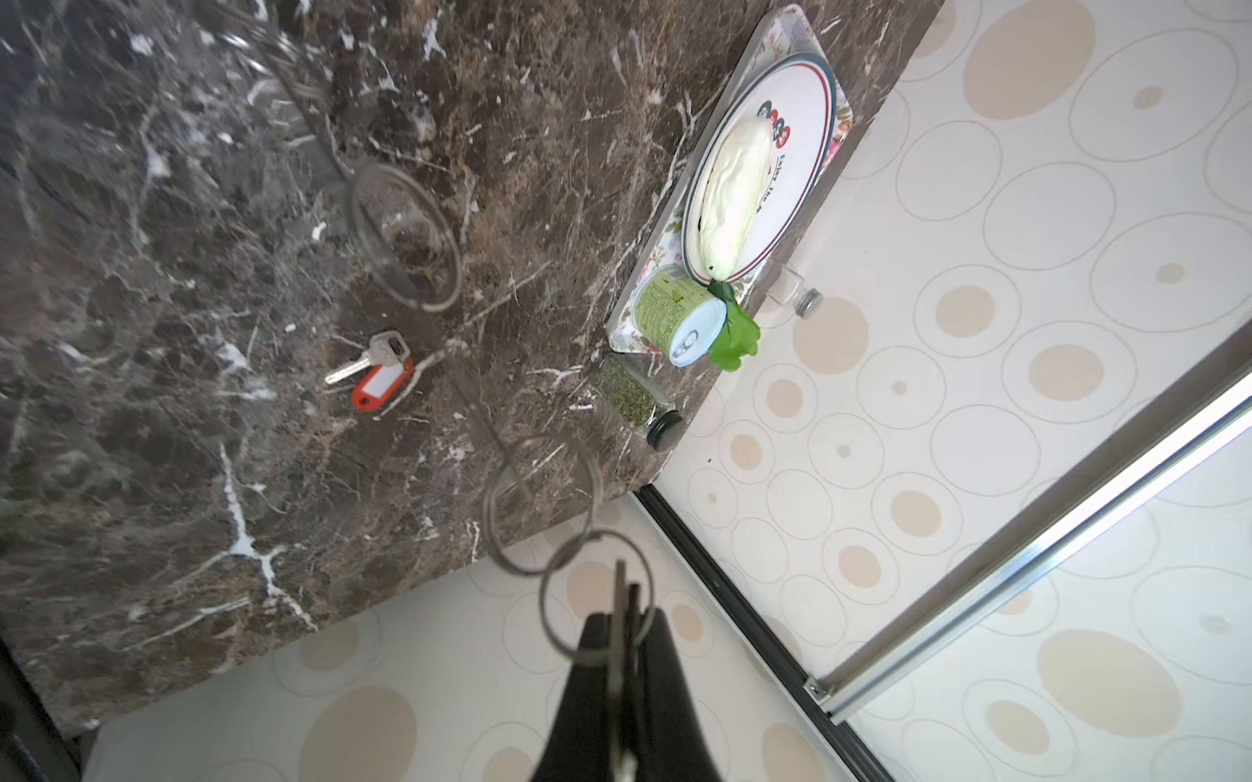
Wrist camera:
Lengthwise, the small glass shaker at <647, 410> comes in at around 11.0 cm.
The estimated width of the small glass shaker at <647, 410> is 4.7 cm.
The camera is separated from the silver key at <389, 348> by 29.4 cm.
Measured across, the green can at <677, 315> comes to 9.1 cm.
